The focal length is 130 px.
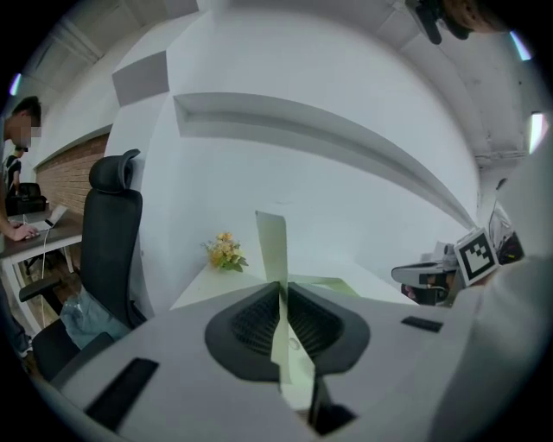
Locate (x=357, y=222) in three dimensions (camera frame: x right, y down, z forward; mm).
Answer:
(469, 5, 712)

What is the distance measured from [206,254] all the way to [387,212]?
3.774 feet

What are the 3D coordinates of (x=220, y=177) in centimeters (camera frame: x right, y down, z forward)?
(-28.1, -21.5, 58.6)

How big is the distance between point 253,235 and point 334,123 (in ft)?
2.28

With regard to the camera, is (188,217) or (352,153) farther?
(352,153)

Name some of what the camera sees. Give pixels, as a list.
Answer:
- thin green cover (275, 251)

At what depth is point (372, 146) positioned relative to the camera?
620 mm

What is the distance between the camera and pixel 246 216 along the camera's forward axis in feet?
2.05

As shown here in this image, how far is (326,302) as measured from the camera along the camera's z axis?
71mm

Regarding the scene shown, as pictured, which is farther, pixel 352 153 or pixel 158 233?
pixel 352 153

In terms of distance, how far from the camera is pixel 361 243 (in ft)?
2.42

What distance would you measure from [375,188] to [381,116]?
42.9cm

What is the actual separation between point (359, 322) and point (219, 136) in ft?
2.54

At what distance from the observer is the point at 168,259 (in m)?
0.59

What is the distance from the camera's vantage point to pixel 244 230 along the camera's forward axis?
0.63 m

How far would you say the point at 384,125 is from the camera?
0.49 metres

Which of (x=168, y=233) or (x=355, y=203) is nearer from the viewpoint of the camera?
(x=168, y=233)

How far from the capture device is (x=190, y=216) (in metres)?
0.59
